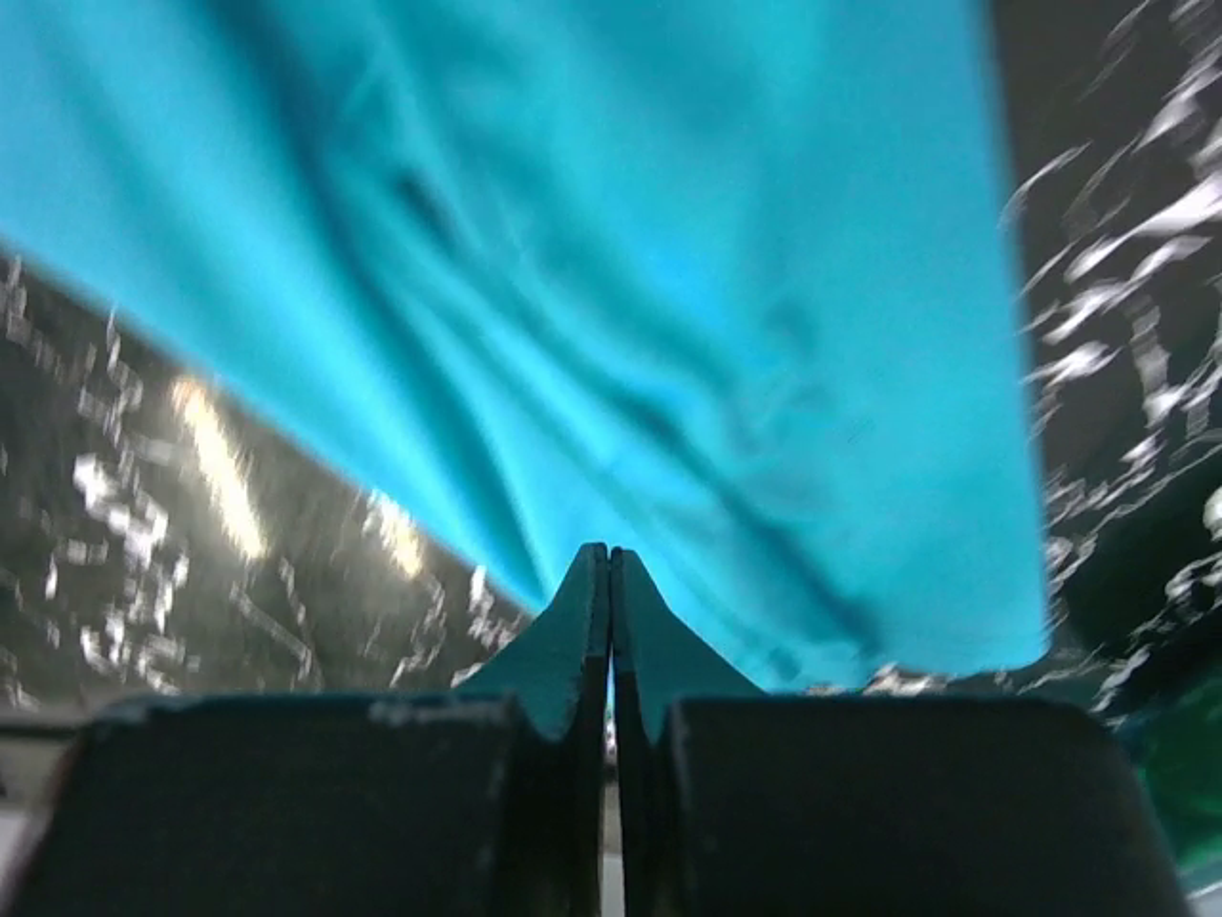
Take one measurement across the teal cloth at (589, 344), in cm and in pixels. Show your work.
Real size ~ 22.9 cm
Edges: (163, 344), (1018, 344)
Size in pixels = 1018 - 163 = 855 px
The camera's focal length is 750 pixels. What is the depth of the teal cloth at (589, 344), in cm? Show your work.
Depth = focal length * real size / size in pixels = 750 * 22.9 / 855 = 20.1 cm
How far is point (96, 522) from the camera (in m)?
0.275
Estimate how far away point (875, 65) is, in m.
0.154
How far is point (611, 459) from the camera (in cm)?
22.9
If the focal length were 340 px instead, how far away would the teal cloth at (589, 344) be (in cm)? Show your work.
Depth = focal length * real size / size in pixels = 340 * 22.9 / 855 = 9.1 cm
